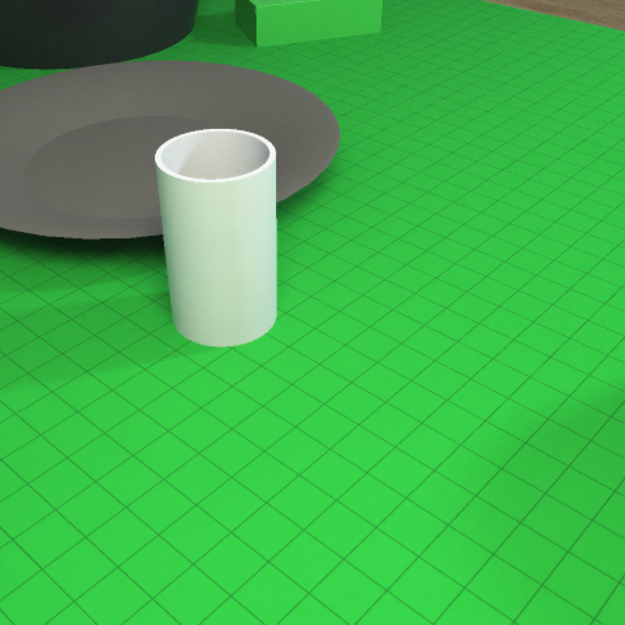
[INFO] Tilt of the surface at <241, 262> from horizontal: 90 degrees
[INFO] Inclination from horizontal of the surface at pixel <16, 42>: 76 degrees
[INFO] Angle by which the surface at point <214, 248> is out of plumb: 0 degrees
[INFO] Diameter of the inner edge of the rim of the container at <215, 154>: 1.4 inches
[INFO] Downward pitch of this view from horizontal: 37 degrees
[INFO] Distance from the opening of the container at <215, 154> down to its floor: 2.5 inches
